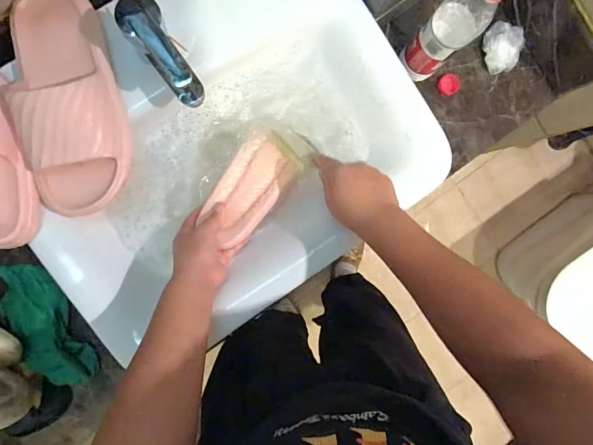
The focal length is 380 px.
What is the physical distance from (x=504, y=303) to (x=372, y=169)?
0.215 meters

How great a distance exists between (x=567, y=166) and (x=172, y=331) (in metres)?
1.503

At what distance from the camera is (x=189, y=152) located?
55.0cm

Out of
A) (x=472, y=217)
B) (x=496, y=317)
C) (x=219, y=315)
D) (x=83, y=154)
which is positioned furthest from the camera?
(x=472, y=217)

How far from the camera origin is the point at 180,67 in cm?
41.4

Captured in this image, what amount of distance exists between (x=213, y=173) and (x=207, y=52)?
16.7cm

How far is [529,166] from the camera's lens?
132.2 centimetres

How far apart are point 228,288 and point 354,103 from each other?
0.330 m

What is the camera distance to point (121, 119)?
0.466 metres

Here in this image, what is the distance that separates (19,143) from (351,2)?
460 millimetres

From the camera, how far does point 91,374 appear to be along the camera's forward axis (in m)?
0.565

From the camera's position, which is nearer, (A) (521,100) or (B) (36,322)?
(B) (36,322)

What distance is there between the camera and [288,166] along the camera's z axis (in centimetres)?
56.5

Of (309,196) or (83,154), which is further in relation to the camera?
(309,196)

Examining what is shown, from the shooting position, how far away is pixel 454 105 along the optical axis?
642 millimetres

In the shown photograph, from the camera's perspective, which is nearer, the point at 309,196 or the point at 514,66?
the point at 309,196

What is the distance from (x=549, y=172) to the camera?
4.466 feet

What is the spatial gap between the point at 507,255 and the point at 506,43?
944mm

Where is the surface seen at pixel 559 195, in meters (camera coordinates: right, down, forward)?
(0.968, -0.100, 1.384)

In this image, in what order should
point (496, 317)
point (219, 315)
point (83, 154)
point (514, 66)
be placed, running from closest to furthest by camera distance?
point (496, 317)
point (83, 154)
point (219, 315)
point (514, 66)

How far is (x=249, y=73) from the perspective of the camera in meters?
0.549

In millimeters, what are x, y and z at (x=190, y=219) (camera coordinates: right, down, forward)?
(-150, -4, 536)

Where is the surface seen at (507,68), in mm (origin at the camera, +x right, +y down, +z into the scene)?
(359, -262, 641)
